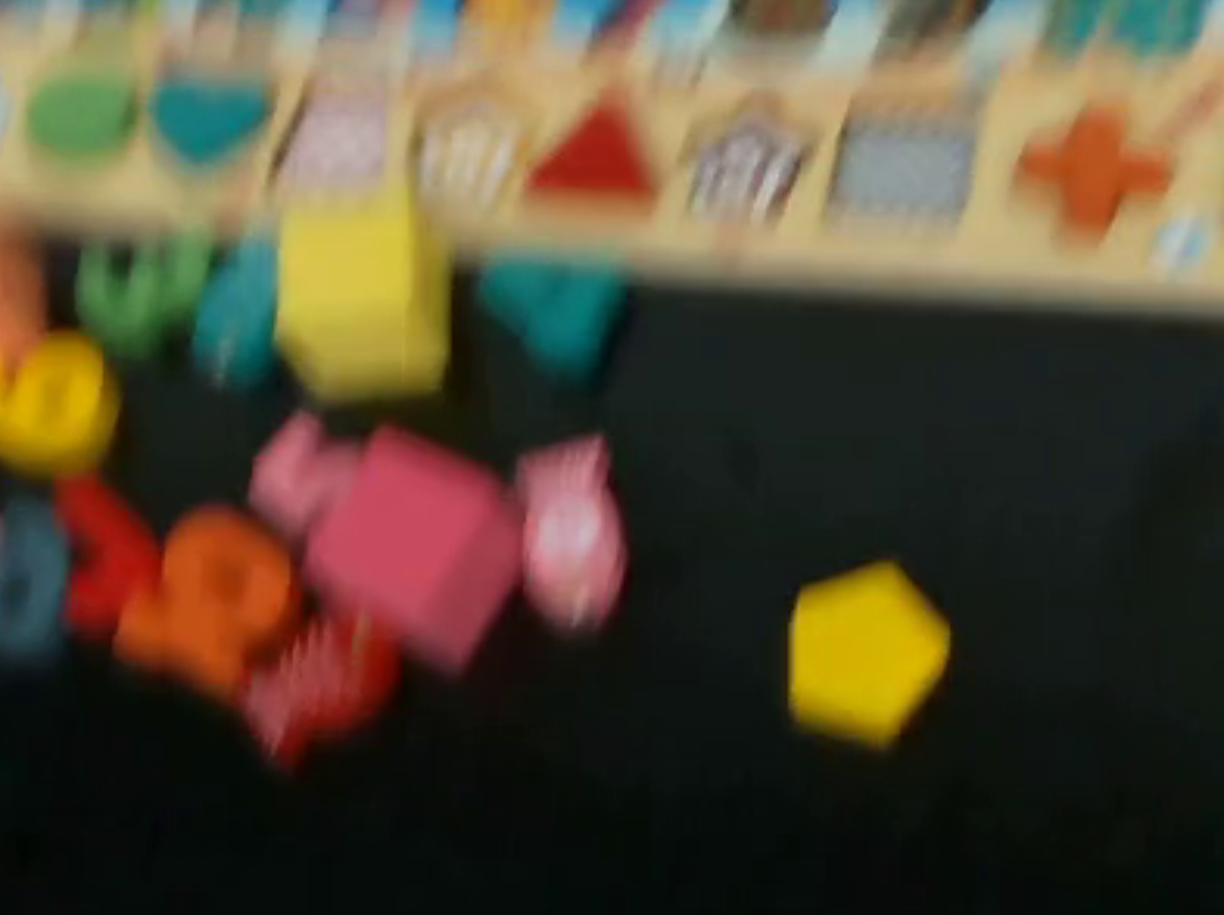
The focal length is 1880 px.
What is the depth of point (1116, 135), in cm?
43.9
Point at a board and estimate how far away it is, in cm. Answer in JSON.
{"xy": [767, 88], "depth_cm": 46.6}
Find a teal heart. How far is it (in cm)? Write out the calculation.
Position in the image: (207, 119)
Edges: (157, 124), (263, 124)
Span in the image = 263 − 157 = 106 px
Physical span ≈ 3.0 cm
Depth = focal length × physical span ÷ span in the image = 1880 × 3.0 ÷ 106 = 53.2 cm
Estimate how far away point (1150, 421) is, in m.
0.419
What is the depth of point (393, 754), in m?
0.439
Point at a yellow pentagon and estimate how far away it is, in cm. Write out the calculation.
Position in the image: (870, 642)
Edges: (839, 734), (892, 565)
Span in the image = √((892 − 839)² + (734 − 565)²) = 177 px
Physical span ≈ 4.1 cm
Depth = focal length × physical span ÷ span in the image = 1880 × 4.1 ÷ 177 = 43.5 cm
